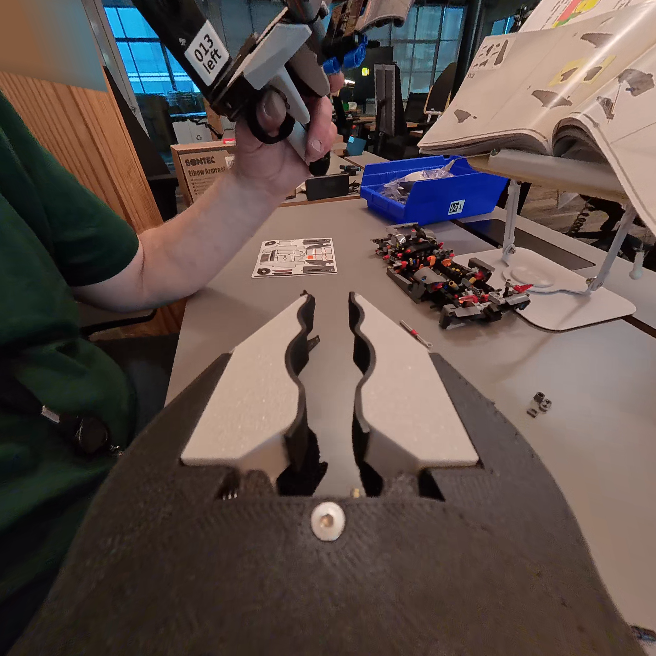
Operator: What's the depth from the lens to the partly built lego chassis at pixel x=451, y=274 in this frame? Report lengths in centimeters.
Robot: 41.6 centimeters
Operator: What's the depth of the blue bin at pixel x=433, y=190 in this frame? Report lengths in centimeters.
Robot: 59.8 centimeters
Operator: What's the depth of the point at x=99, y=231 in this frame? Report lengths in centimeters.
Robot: 33.2 centimeters
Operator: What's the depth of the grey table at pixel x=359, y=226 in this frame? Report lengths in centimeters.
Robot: 66.6 centimeters
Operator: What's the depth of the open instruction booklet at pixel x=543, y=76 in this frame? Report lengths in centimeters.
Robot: 36.9 centimeters
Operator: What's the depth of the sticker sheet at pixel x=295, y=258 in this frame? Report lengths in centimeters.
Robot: 55.4 centimeters
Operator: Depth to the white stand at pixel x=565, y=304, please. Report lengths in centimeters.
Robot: 40.5 centimeters
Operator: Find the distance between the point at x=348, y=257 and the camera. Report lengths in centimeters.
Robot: 54.7 centimeters
